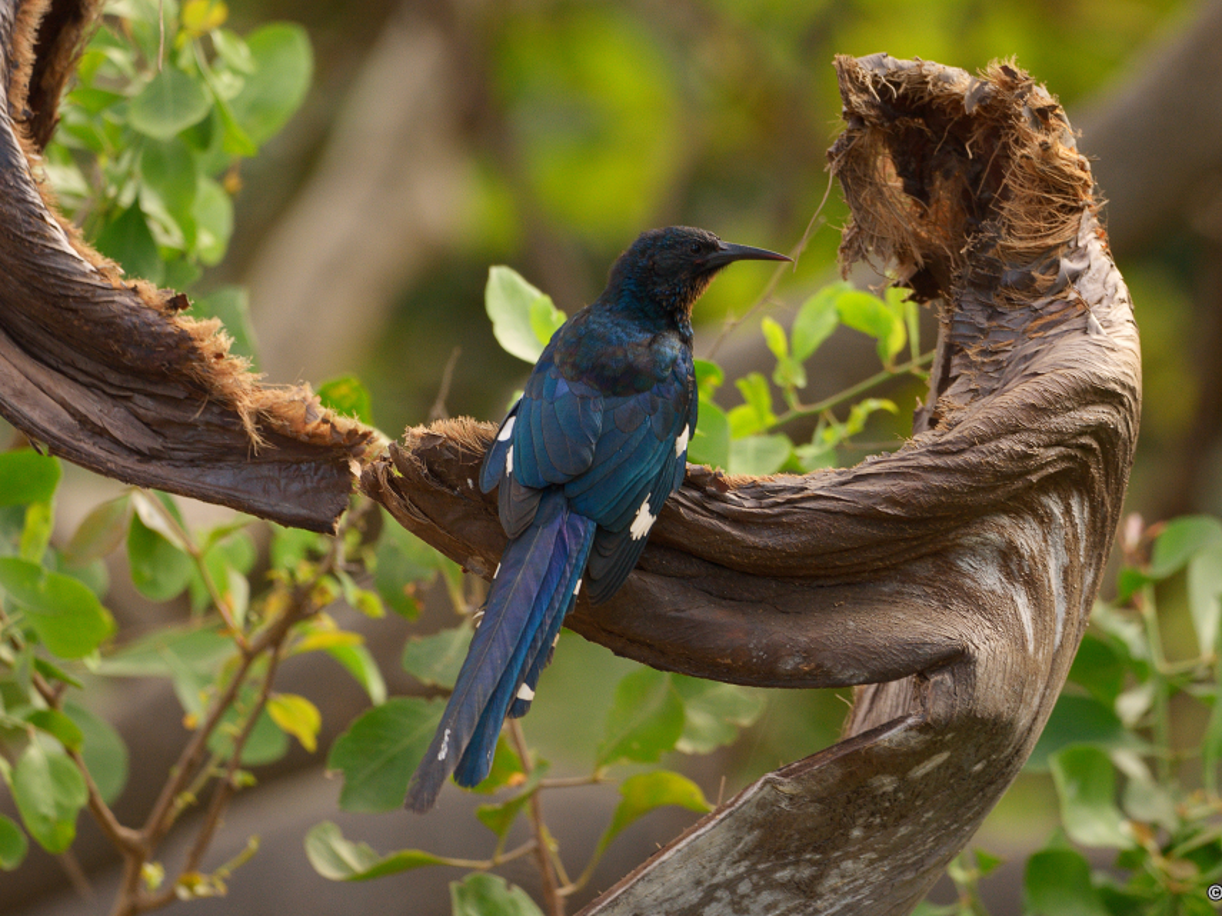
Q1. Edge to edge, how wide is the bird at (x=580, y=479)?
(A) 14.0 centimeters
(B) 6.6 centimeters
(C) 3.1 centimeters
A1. B

